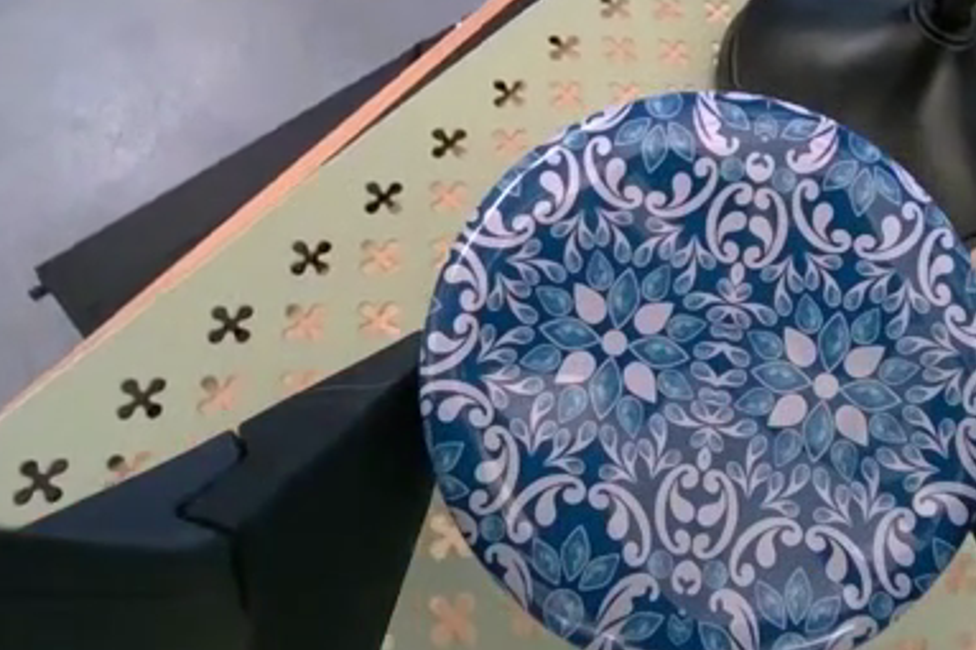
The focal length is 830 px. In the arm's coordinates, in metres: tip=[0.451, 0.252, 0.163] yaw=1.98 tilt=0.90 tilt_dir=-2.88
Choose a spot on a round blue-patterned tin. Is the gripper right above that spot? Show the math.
Round blue-patterned tin: pixel (712, 370)
Where the gripper would land: (688, 368)
Offset right in the picture ≈ -0.004 m
Offset up in the picture ≈ -0.010 m
Picture right, in the arm's axes = (cos(yaw), sin(yaw)) = (cos(1.98), sin(1.98)) = (-0.398, 0.917)
Picture up, in the arm's axes = (-sin(yaw), cos(yaw)) = (-0.917, -0.398)
Move = offset right × picture right + offset up × picture up = -0.004 × (-0.398, 0.917) + (-0.010) × (-0.917, -0.398) = (0.011, 0.000) m
Target = tip + move = (0.451, 0.252) + (0.011, 0.000) = (0.462, 0.252) m
Length of the move = √(0.011² + 0.000²) = 0.011 m
Lined up (within 0.02 m)? 0.011 < 0.02, so yes
